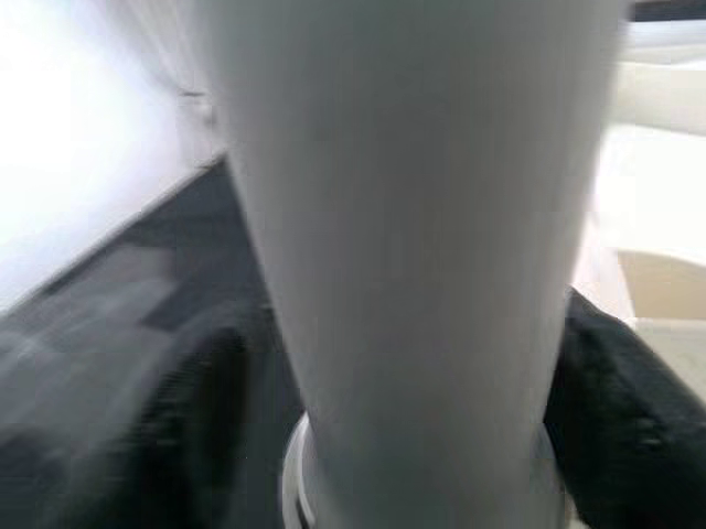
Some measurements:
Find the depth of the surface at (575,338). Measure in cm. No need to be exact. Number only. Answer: 7
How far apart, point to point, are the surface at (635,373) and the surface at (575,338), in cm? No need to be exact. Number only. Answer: 1
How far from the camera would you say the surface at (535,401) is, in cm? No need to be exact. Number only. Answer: 7
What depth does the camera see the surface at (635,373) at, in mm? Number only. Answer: 62
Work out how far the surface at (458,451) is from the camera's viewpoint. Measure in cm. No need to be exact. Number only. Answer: 7
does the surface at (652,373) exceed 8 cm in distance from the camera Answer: Nope
